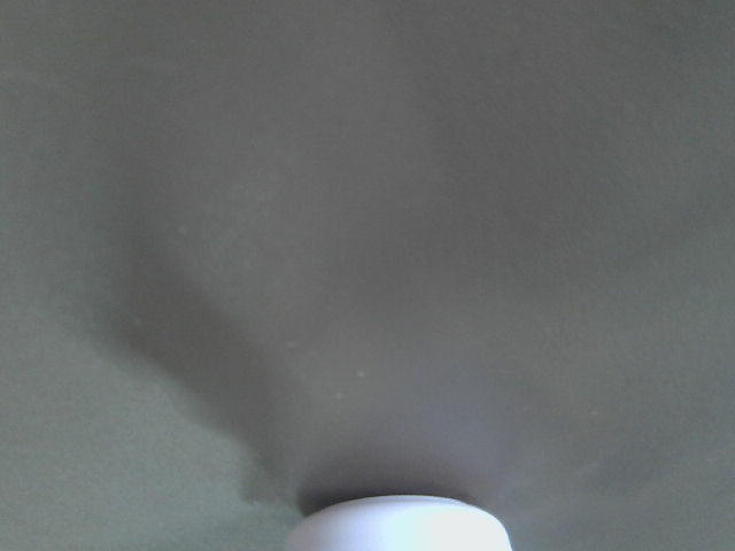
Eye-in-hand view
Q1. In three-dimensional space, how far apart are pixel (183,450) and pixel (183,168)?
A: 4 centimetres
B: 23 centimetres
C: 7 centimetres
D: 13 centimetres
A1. C

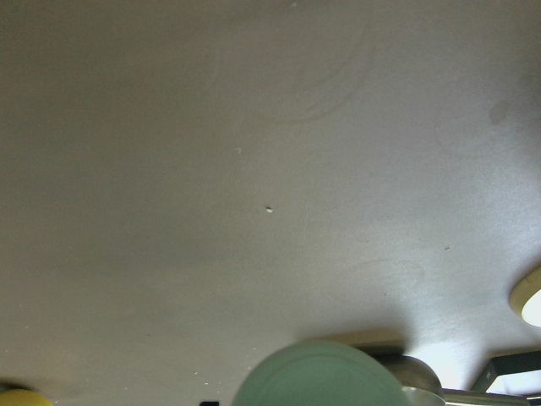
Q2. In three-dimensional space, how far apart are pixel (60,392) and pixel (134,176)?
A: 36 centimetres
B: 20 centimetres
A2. A

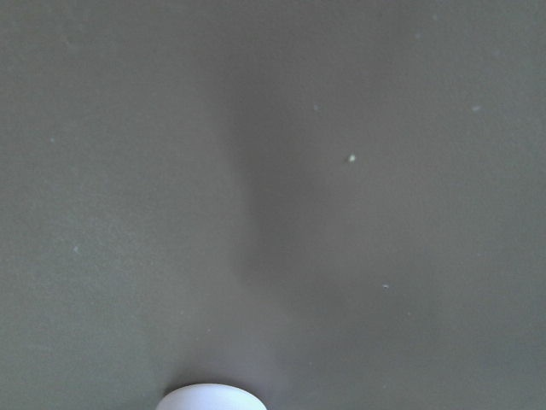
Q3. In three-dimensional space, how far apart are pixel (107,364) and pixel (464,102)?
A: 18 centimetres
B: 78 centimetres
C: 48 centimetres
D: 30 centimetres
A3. A

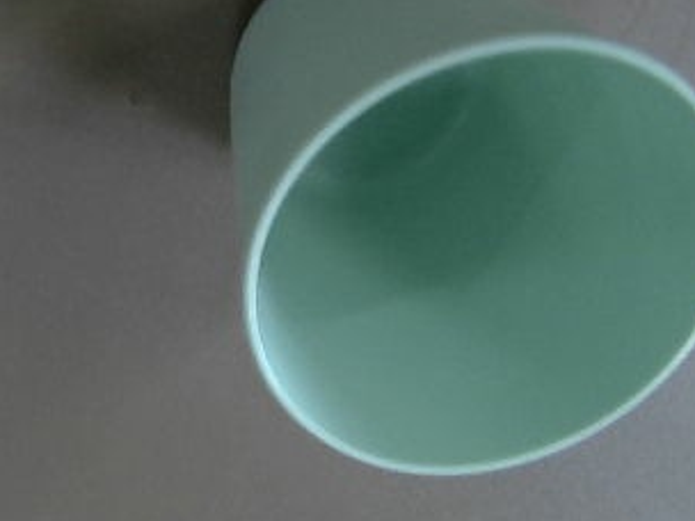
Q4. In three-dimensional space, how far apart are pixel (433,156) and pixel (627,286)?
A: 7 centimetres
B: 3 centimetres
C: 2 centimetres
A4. A

